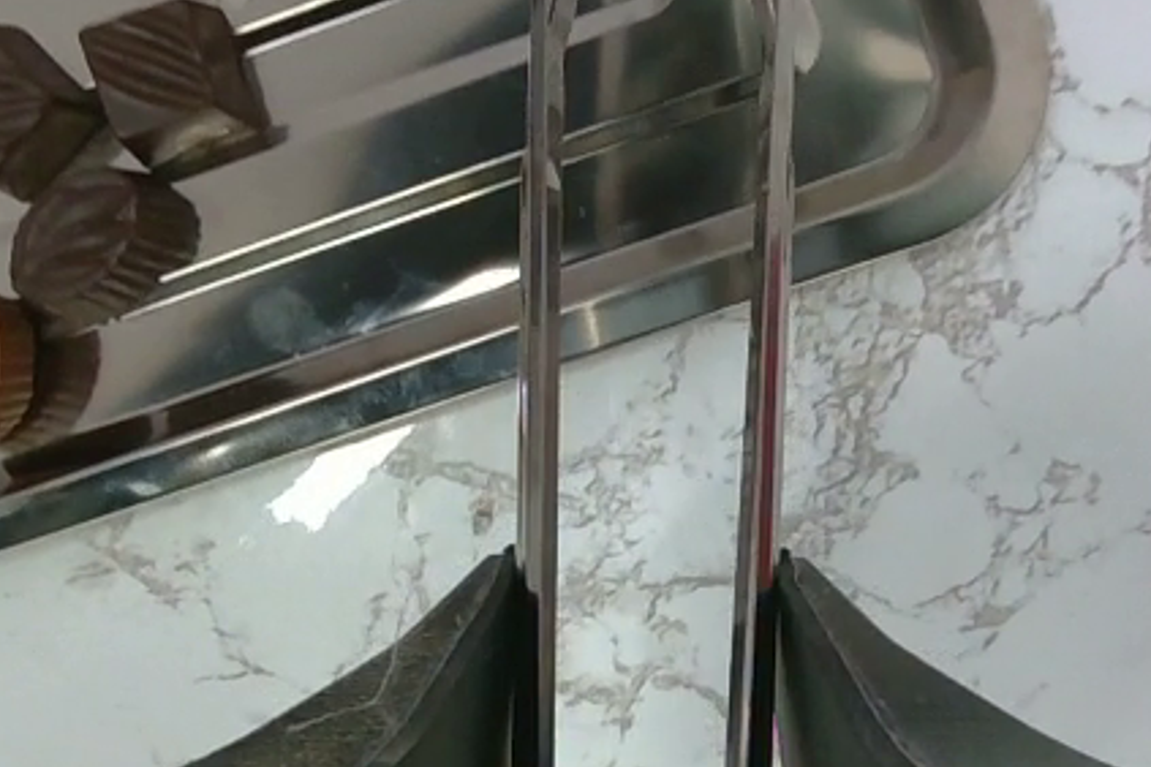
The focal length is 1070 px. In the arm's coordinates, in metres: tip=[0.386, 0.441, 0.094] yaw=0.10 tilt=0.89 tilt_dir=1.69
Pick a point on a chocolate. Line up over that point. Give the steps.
Chocolate: pixel (170, 74)
Where the gripper would land: (655, 546)
Error right in the picture ~ -0.095 m
Error up in the picture ~ 0.094 m
Picture right, in the arm's axes = (cos(yaw), sin(yaw)) = (cos(0.10), sin(0.10)) = (0.995, 0.100)
Picture up, in the arm's axes = (-sin(yaw), cos(yaw)) = (-0.100, 0.995)
Move = error right * picture right + error up * picture up = -0.095 * (0.995, 0.100) + 0.094 * (-0.100, 0.995) = (-0.104, 0.084) m
New position = tip + move = (0.386, 0.441) + (-0.104, 0.084) = (0.282, 0.525) m
Length of the move = sqrt((-0.104)**2 + 0.084**2) = 0.134 m
Lined up already (within 0.02 m)? 0.134 >= 0.02, so no
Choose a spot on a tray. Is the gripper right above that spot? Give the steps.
Tray: pixel (346, 300)
Where the gripper would land: (655, 546)
Error right in the picture ~ -0.065 m
Error up in the picture ~ 0.052 m
Picture right, in the arm's axes = (cos(yaw), sin(yaw)) = (cos(0.10), sin(0.10)) = (0.995, 0.100)
Picture up, in the arm's axes = (-sin(yaw), cos(yaw)) = (-0.100, 0.995)
Move = error right * picture right + error up * picture up = -0.065 * (0.995, 0.100) + 0.052 * (-0.100, 0.995) = (-0.070, 0.045) m
New position = tip + move = (0.386, 0.441) + (-0.070, 0.045) = (0.316, 0.486) m
Length of the move = sqrt((-0.070)**2 + 0.045**2) = 0.083 m
Lined up (within 0.02 m)? 0.083 >= 0.02, so no
